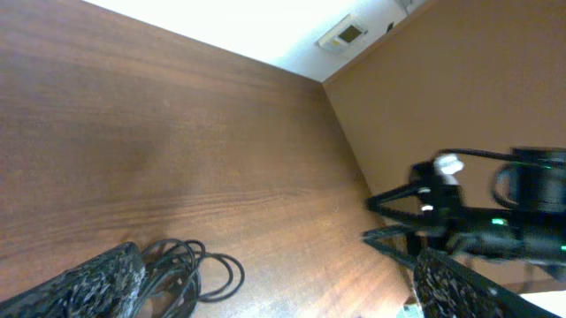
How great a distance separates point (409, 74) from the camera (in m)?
0.94

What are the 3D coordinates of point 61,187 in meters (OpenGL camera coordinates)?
(-0.279, -0.035, -0.357)

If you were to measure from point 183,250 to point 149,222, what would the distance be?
0.06 m

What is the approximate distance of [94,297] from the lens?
0.07 metres

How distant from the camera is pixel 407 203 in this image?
32.2 centimetres

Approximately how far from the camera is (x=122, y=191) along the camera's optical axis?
408 mm

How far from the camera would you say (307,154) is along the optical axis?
821 millimetres

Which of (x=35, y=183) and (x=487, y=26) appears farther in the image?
(x=487, y=26)

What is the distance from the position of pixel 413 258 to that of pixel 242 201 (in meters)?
0.32

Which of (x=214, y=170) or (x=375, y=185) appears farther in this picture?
(x=375, y=185)

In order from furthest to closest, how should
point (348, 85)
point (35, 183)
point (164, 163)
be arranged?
1. point (348, 85)
2. point (164, 163)
3. point (35, 183)

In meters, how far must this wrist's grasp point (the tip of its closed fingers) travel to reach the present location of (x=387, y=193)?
0.26

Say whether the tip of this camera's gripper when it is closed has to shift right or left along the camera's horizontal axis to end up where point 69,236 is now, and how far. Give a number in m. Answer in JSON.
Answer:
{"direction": "left", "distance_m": 0.256}

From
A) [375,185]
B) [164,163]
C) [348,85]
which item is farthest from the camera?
[348,85]

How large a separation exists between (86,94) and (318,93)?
786mm

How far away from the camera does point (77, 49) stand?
1.486 ft

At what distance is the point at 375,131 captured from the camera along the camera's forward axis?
1012 mm

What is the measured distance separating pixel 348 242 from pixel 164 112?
0.56m

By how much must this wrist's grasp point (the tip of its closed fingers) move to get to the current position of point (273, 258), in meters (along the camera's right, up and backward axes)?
(-0.018, -0.159, -0.464)

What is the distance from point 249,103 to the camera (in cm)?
72.7

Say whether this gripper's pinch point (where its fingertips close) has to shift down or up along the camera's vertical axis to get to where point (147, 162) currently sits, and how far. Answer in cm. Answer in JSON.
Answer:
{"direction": "up", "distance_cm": 3.0}

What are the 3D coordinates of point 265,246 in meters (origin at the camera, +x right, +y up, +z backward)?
(-0.035, -0.168, -0.558)

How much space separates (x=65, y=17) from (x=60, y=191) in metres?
0.30

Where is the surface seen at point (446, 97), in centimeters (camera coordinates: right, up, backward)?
(49.4, 18.9, -86.7)

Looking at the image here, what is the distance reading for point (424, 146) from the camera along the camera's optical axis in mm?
905

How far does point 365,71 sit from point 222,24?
22.38 inches

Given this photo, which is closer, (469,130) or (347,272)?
(347,272)
